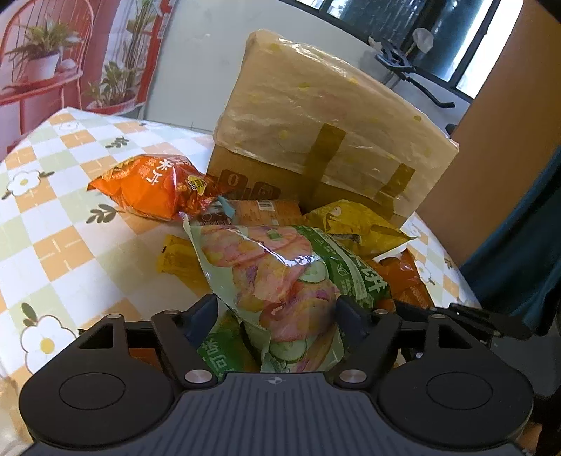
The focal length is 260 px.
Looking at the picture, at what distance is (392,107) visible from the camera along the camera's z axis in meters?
0.192

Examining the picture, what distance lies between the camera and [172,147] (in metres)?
0.340

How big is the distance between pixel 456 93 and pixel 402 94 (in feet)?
1.246

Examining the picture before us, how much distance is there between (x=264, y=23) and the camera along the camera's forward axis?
1135 millimetres

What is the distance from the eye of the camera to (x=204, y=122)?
4.921ft

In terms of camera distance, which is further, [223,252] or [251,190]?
[251,190]

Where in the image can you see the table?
[53,228]

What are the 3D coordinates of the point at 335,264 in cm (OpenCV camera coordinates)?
(3.2, 1.6, 14.6)

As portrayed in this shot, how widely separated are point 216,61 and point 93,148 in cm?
133.6

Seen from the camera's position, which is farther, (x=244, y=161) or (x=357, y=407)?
(x=244, y=161)

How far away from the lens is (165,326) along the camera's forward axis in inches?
3.28

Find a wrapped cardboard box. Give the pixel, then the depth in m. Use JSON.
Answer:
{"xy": [330, 133], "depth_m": 0.212}

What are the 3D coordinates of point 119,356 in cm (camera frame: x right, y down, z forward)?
(-4.7, 3.5, 6.0)

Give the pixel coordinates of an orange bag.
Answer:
(158, 186)

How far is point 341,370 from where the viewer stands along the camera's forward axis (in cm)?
6.3

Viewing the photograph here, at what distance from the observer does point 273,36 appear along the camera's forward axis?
0.158m

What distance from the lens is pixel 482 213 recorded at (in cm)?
48.6

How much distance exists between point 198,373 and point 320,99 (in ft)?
0.679

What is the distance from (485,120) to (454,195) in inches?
9.01

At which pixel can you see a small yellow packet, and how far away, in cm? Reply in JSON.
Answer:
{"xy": [175, 260], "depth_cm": 20.5}

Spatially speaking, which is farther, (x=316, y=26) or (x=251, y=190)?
(x=316, y=26)

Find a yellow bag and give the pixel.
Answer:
[354, 225]

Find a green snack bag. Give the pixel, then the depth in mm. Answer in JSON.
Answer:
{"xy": [281, 267], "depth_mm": 130}
